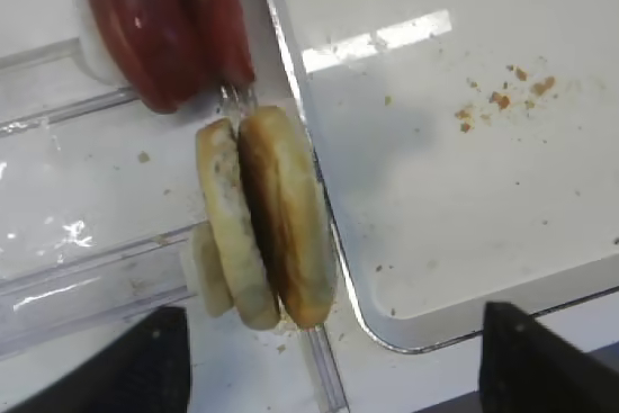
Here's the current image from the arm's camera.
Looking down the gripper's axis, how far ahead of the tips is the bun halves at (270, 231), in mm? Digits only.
90
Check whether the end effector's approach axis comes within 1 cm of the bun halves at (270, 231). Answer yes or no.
No
